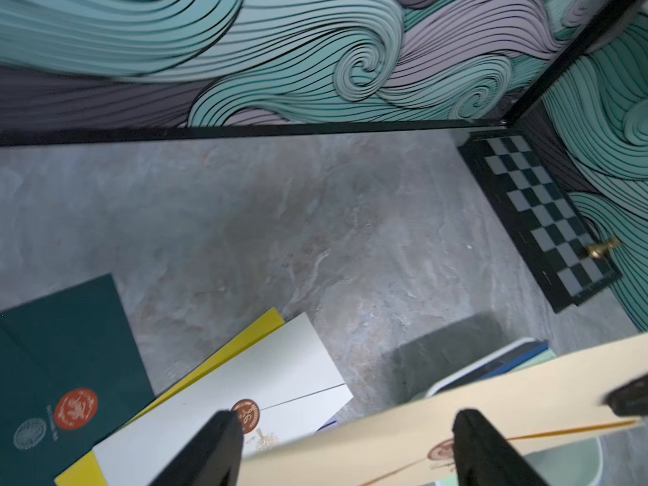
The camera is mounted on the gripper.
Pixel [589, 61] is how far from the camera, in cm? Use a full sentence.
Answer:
The distance between the lens and pixel [589, 61] is 60.2 cm.
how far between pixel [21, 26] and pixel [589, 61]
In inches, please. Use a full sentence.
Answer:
Measured point to point, pixel [21, 26] and pixel [589, 61] are 35.8 in apart.
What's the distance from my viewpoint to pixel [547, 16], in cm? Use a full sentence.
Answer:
Seen from the camera, pixel [547, 16] lies at a depth of 54.4 cm.
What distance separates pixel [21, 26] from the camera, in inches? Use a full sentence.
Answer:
The distance from the camera to pixel [21, 26] is 13.0 in.
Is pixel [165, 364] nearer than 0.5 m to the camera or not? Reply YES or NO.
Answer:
YES
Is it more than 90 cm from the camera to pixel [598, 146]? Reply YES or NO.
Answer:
NO
